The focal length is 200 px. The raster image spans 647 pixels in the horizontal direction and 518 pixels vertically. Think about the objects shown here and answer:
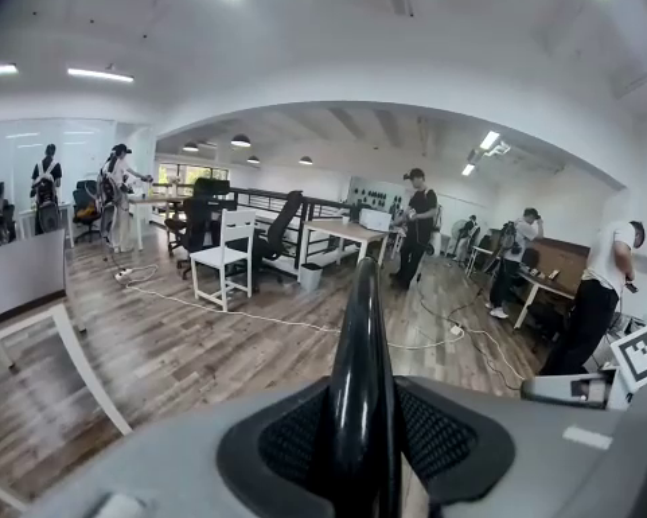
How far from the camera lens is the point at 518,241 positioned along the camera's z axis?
2.120 metres

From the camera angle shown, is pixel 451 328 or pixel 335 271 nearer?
pixel 451 328

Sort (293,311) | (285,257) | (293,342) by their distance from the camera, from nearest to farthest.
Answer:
1. (293,342)
2. (293,311)
3. (285,257)

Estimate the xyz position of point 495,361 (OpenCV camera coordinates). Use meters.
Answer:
(1.608, 0.964, 1.346)

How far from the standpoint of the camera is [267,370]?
47.25 inches

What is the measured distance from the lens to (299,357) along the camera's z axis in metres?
1.353

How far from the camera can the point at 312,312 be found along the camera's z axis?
6.374ft

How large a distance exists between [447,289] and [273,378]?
317.5 centimetres

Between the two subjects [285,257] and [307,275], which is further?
[285,257]

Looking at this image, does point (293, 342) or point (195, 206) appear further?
point (195, 206)

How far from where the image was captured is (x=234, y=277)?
240.6 cm

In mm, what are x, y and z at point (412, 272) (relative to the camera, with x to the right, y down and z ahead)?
(1281, 184, 2738)

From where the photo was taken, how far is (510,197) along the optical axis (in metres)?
3.965

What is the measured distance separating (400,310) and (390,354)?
863 millimetres

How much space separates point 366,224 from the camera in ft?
9.046

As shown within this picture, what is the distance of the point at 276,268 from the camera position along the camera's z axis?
9.120 ft

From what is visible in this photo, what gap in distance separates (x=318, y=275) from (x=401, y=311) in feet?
3.540

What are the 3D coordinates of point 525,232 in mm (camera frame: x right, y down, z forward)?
(2828, -462, 2034)

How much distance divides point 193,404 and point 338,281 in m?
2.180

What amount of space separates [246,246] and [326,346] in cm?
149.8

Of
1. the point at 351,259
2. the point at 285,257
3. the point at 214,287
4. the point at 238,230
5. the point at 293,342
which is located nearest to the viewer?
the point at 293,342

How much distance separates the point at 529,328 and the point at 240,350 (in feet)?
12.064

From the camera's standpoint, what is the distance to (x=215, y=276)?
2435 millimetres
